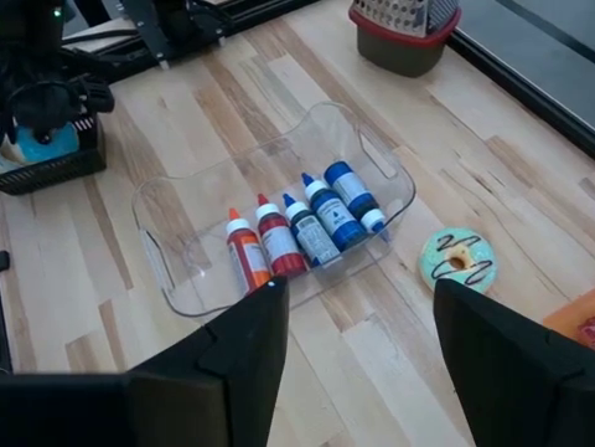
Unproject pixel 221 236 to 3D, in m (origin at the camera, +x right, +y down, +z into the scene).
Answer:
(-0.094, 0.016, 0.510)

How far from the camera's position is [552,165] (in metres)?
0.508

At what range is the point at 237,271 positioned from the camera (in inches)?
18.66

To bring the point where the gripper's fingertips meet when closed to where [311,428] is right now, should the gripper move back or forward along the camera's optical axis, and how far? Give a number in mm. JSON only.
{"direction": "forward", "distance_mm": 277}

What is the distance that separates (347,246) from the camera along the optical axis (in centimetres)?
44.8

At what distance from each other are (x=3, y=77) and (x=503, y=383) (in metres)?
0.567

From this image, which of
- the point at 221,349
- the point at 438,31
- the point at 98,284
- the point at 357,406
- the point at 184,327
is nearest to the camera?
the point at 221,349

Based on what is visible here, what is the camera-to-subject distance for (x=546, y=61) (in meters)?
2.050

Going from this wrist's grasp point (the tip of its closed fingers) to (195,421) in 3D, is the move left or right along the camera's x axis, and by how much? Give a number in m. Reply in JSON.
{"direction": "left", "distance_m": 0.031}

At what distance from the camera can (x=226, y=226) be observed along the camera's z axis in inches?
20.34

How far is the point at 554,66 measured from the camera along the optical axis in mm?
2027

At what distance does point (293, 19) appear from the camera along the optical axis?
2.416ft

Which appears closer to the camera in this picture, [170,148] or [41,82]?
[41,82]

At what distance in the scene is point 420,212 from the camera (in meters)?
0.495

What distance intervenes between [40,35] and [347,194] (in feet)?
1.233

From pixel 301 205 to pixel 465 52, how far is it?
15.76 inches

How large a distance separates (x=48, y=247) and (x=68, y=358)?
0.156m

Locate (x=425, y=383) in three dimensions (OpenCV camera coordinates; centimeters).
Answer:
(12.9, 16.0, 39.3)

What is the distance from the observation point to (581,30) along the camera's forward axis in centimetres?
214.9

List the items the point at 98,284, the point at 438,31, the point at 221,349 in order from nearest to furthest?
1. the point at 221,349
2. the point at 98,284
3. the point at 438,31

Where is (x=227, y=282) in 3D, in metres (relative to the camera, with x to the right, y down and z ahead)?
(-0.081, 0.069, 0.476)

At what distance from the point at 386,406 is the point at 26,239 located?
19.39 inches

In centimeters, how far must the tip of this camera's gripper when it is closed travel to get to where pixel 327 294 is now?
35.2

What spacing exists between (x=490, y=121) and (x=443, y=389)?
1.253ft

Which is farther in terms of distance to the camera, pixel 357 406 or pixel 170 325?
pixel 170 325

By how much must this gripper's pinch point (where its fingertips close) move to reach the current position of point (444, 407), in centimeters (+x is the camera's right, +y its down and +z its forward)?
(12.5, 16.1, 27.0)

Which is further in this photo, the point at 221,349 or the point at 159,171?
the point at 159,171
